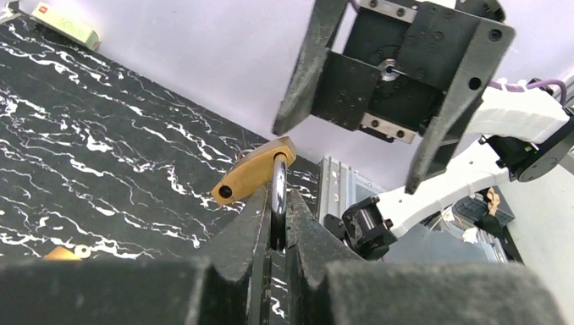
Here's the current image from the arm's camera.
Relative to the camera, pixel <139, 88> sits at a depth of 74.4 cm.
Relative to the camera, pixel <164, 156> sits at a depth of 65.3 cm.
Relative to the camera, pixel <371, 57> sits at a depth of 26.6 cm.
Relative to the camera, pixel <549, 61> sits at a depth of 69.1 cm.
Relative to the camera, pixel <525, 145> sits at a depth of 50.9 cm.
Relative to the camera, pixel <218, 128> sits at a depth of 78.3 cm.
